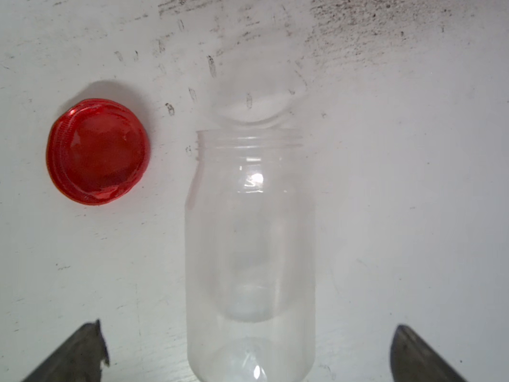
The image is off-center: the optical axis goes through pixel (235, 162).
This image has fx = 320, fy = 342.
- Give the red lid's location relative to the fingertip point as (x, y, z) in millimeters; axes follow the camera with x right, y down, z forward.
= (-98, -58, 121)
- How far is the jar from the closed-fingertip point along each camera axis (x right, y down, z forward)? Report x, y, z in millimeters, measured from the fingertips.
= (3, -9, 128)
